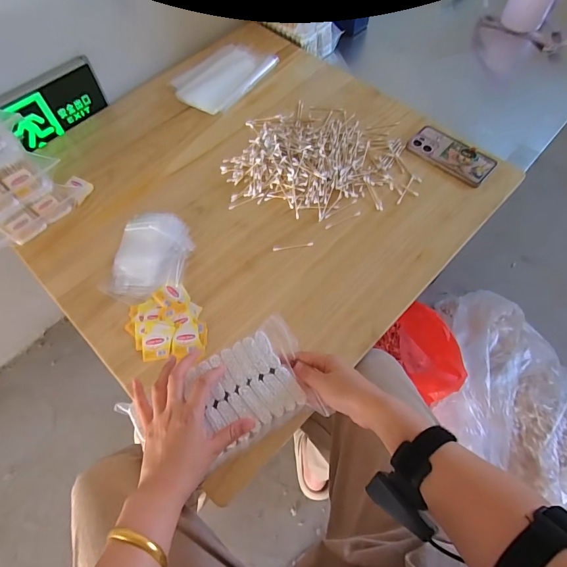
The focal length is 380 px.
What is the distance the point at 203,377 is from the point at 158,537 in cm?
16.3

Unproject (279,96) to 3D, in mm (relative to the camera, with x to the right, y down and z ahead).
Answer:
(-9, -410, 823)

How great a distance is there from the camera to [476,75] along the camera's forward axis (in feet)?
3.54

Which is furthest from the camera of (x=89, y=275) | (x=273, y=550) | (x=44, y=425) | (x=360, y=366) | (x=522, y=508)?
(x=44, y=425)

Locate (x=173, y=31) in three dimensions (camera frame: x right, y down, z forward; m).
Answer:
(-0.249, -0.571, 0.850)

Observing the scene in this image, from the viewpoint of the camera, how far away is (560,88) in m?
0.95

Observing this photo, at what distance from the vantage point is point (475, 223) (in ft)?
2.16

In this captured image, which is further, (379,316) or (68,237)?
(68,237)

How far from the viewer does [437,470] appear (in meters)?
0.34

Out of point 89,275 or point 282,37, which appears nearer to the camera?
point 89,275

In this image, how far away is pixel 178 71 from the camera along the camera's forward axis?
857mm

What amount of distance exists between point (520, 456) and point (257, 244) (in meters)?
0.78

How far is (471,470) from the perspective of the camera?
32.3cm

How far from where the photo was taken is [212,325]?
0.60 m

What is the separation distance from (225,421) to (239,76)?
28.81 inches

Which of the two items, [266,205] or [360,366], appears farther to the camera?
[266,205]

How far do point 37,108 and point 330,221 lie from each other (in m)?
0.61

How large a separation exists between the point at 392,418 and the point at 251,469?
0.748 feet

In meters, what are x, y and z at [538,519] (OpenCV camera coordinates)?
(0.187, 0.173, 0.275)

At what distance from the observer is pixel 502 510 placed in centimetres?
29.3

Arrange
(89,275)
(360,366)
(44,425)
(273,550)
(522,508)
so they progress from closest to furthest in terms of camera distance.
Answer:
(522,508)
(360,366)
(89,275)
(273,550)
(44,425)

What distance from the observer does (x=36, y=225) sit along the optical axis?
2.203 ft

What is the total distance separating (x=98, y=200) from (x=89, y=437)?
67.4 centimetres
